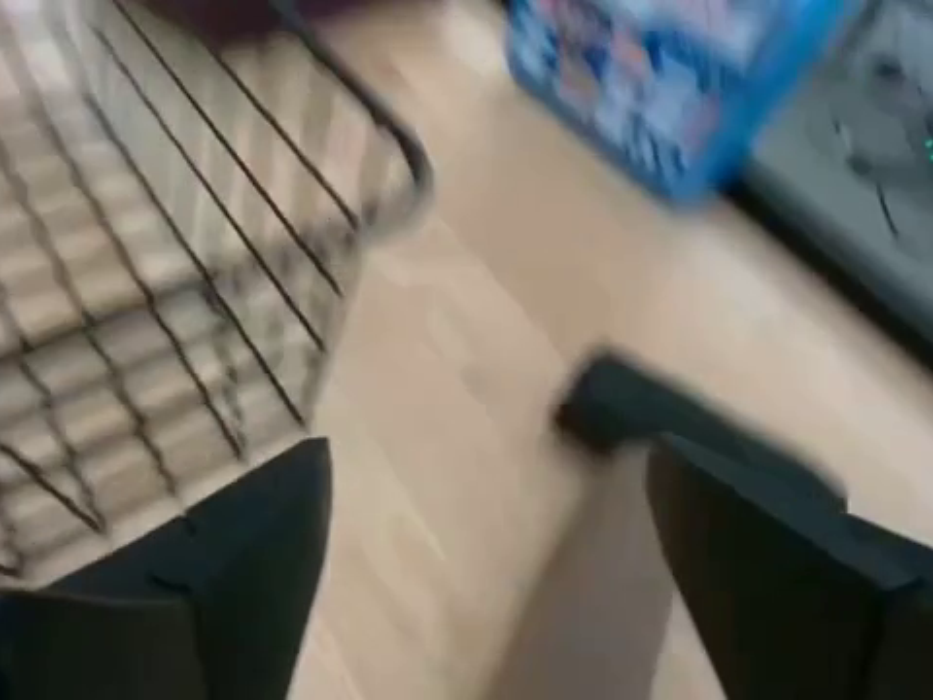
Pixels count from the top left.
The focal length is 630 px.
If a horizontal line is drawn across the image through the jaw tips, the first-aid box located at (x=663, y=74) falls above it.
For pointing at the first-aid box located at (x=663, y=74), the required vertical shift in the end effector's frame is up.
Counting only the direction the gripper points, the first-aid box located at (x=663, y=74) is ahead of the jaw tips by 242 mm.
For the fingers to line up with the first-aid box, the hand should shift 106 mm right.
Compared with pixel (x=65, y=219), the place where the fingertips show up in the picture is lower.
